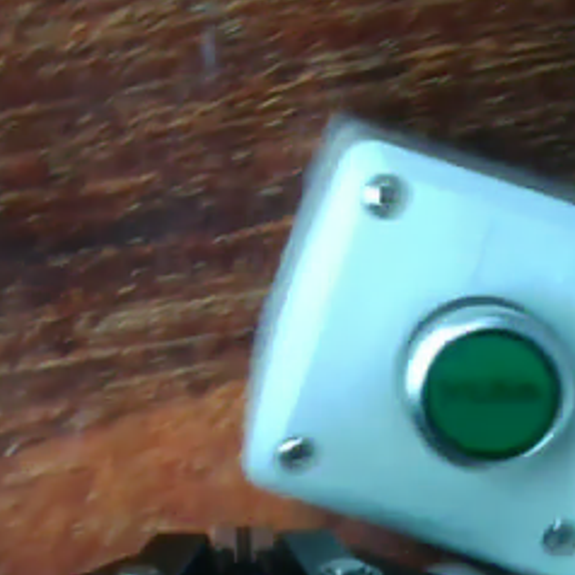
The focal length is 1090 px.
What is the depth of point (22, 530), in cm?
28.4
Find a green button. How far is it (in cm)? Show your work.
Position in the image: (491, 382)
Edges: (424, 395), (559, 395)
Span in pixels = 559 - 424 = 135 px
Physical span ≈ 2.3 cm
Depth = focal length × physical span / span in pixels = 1090 × 2.3 / 135 = 18.6 cm
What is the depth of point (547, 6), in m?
0.256
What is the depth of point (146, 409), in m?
0.277
